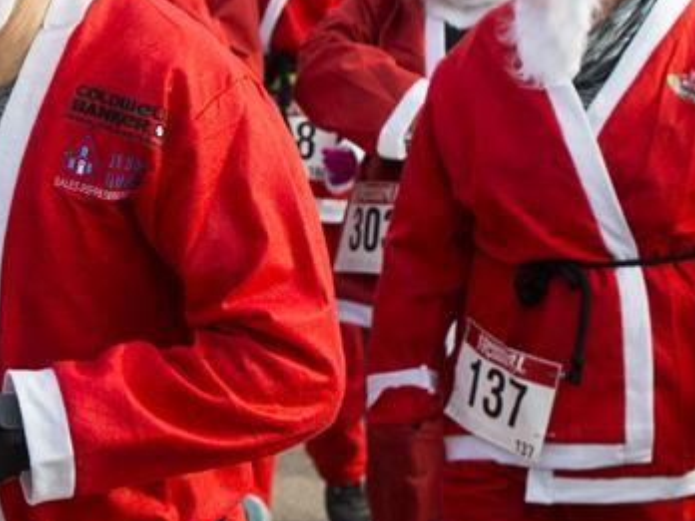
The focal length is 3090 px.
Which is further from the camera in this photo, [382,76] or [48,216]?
[382,76]

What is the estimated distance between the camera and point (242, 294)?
3.89 metres

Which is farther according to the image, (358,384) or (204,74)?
(358,384)

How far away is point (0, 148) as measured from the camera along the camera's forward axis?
13.0ft

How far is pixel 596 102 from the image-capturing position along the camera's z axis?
584 centimetres

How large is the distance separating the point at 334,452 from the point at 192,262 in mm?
4665

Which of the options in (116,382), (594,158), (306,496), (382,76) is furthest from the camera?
(306,496)

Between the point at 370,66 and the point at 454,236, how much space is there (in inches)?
44.7

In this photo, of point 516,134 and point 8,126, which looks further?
point 516,134

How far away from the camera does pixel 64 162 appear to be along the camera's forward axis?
3.94 metres

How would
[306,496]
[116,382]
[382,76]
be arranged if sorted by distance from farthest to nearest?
1. [306,496]
2. [382,76]
3. [116,382]

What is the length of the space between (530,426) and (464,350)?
0.27 m

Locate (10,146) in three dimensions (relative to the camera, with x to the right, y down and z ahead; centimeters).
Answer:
(-43, -15, 396)

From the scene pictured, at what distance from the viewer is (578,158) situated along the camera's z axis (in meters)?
5.81

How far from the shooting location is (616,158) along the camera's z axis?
5.80 metres

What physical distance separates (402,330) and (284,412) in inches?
79.9

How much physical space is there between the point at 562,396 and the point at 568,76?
1.97 ft

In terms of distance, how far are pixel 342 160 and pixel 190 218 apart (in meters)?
4.05

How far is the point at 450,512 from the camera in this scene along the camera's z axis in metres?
6.04

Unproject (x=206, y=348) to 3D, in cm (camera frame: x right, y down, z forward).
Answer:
(-18, 11, 388)

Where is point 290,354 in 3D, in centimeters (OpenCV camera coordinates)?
(-7, 12, 392)

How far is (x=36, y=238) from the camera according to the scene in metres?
3.95

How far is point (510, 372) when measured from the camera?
5.88 metres
